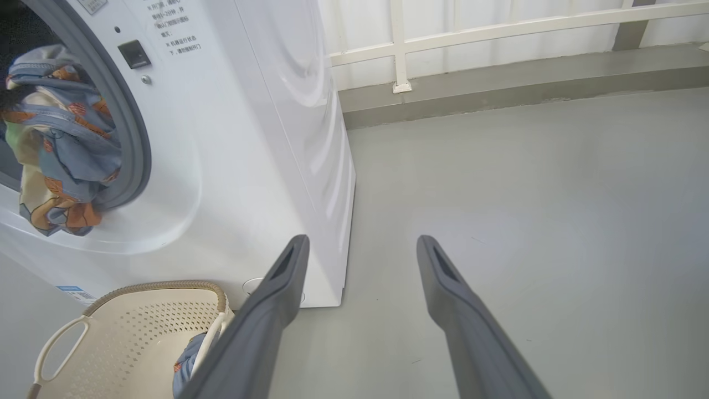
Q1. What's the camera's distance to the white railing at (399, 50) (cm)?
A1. 97.8

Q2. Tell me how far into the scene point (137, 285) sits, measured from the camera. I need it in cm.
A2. 46.2

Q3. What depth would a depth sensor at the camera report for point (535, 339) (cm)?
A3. 39.7

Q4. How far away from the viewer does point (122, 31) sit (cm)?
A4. 22.5

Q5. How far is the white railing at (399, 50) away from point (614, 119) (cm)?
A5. 69.1

